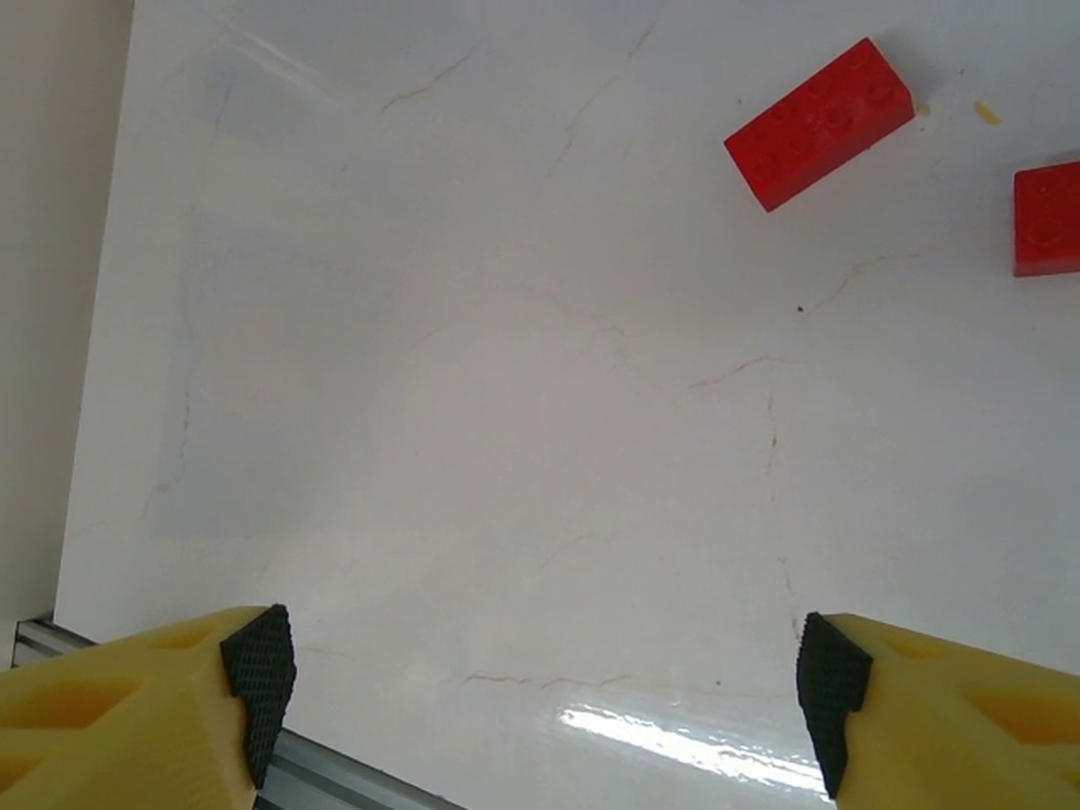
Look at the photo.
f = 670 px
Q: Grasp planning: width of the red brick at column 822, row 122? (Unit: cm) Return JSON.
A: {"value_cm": 3.6}
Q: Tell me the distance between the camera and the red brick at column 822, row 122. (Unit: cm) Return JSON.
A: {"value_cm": 25.7}
